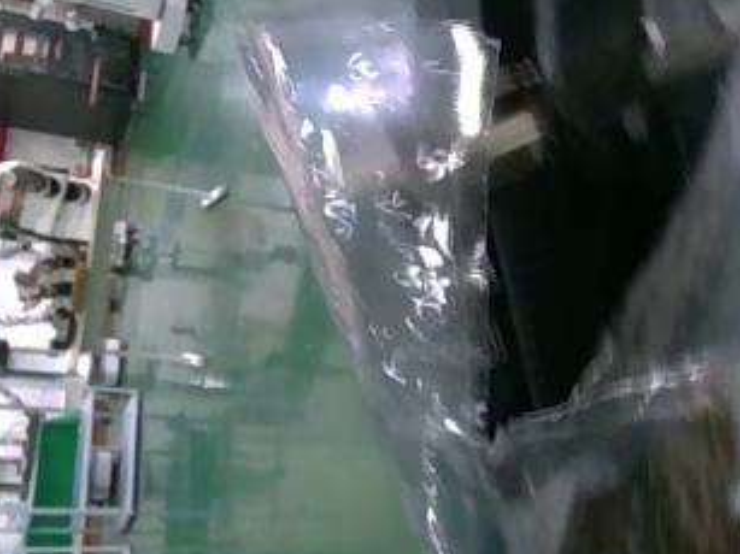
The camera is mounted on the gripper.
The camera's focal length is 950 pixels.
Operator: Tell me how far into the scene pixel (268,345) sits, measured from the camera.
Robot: 13.9ft
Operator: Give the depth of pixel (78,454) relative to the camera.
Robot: 20.6ft
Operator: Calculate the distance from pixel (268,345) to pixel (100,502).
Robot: 9.0ft
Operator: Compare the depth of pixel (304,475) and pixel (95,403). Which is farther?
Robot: pixel (95,403)
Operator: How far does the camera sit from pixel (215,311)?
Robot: 17.0ft
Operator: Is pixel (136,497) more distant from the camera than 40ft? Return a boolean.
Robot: false
